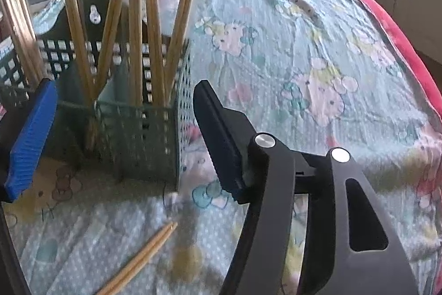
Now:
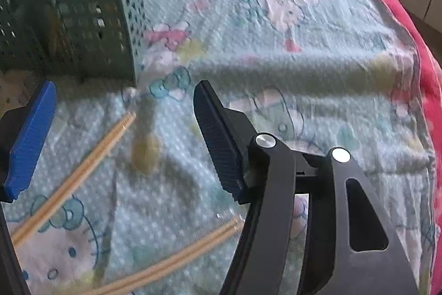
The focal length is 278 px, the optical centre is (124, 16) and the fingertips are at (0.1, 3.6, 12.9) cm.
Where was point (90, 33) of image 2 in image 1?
[133, 135]
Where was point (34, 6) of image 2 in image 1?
[75, 113]
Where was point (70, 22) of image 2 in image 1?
[113, 129]
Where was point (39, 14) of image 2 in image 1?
[79, 118]
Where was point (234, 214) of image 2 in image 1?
out of view
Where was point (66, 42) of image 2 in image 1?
[105, 139]
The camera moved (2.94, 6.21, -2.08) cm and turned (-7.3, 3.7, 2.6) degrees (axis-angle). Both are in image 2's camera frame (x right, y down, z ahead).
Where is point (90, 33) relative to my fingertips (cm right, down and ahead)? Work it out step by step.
Same point in image 1: (133, 135)
Lens distortion: too large to triangulate
Depth by eye: about 23.9 cm
Right of the camera = (x - centre x) * depth / focal length = (90 - 124) * 23.9 / 278 = -2.9 cm
Down from the camera = (y - centre y) * depth / focal length = (33 - 16) * 23.9 / 278 = 1.5 cm
From the fingertips = (right, down, depth) - fingertips = (-2.9, 1.5, 23.9) - (0.1, 3.6, 12.9) = (-3.0, -2.1, 11.0) cm
If I closed now, would that point be between the fingertips? no
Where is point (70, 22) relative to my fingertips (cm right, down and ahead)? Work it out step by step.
Same point in image 1: (113, 129)
Lens distortion: too large to triangulate
Depth by eye: about 23.8 cm
Right of the camera = (x - centre x) * depth / focal length = (70 - 124) * 23.8 / 278 = -4.6 cm
Down from the camera = (y - centre y) * depth / focal length = (22 - 16) * 23.8 / 278 = 0.5 cm
From the fingertips = (right, down, depth) - fingertips = (-4.6, 0.5, 23.8) - (0.1, 3.6, 12.9) = (-4.7, -3.1, 10.9) cm
If I closed now, would that point be between the fingertips? no
